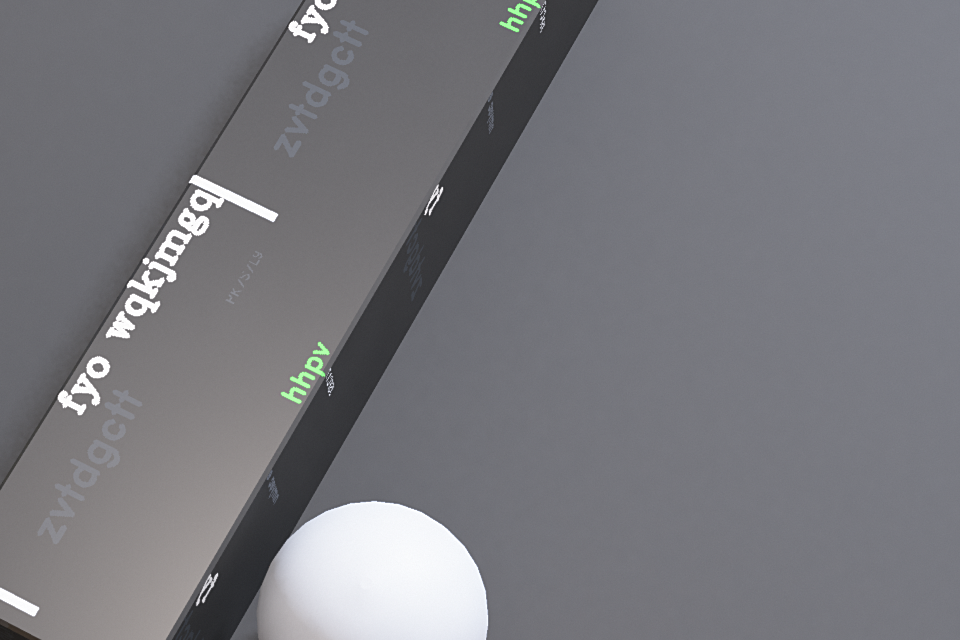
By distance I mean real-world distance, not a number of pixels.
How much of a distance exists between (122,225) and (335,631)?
117 mm

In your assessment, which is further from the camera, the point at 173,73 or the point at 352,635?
the point at 173,73

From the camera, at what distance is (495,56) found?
52.1cm

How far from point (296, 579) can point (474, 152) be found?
0.096 m

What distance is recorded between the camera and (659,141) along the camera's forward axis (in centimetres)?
55.9

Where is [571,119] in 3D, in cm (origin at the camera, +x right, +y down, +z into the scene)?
(1.9, -4.2, 56.2)

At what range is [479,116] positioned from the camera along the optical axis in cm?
51.8

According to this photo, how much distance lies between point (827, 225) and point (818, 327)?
0.90 inches

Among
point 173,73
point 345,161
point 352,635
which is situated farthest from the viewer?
point 173,73

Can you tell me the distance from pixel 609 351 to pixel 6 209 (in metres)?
0.128

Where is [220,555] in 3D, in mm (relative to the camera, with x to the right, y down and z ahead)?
(-47, 42, 484)

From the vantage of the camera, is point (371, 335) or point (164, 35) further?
point (164, 35)

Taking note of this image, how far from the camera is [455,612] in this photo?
1.588 feet

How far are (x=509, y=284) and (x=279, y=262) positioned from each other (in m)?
0.061

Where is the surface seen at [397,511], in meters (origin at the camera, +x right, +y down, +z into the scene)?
(-0.015, 0.035, 0.493)

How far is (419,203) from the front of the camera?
0.509 m

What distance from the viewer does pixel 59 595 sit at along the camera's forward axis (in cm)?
48.0

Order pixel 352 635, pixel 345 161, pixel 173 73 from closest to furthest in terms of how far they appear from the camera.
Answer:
pixel 352 635 → pixel 345 161 → pixel 173 73

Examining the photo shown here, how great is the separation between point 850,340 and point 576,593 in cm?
7.7

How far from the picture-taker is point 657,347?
1.777 feet

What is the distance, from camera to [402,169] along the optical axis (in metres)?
0.512

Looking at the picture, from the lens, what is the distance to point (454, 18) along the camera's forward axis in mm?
524
